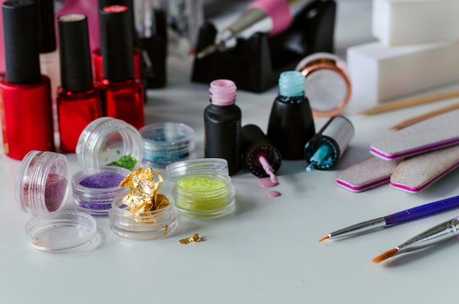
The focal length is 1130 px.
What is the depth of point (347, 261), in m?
0.488
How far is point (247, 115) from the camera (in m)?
0.636
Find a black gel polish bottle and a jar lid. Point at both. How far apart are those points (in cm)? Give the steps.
Black gel polish bottle: pixel (223, 125), depth ≈ 54.8 cm
Jar lid: pixel (61, 231), depth ≈ 51.4 cm
Gap in the image plane ≈ 8.8 cm
Depth gap = 54.8 − 51.4 = 3.4 cm
Distance = √(gap in the image plane² + depth gap²) = √(8.8² + 3.4²) = 9.4 cm
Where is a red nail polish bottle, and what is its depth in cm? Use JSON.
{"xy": [75, 81], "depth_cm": 57.2}
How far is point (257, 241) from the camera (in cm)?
50.5
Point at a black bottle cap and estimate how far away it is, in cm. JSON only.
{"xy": [75, 53], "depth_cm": 56.5}
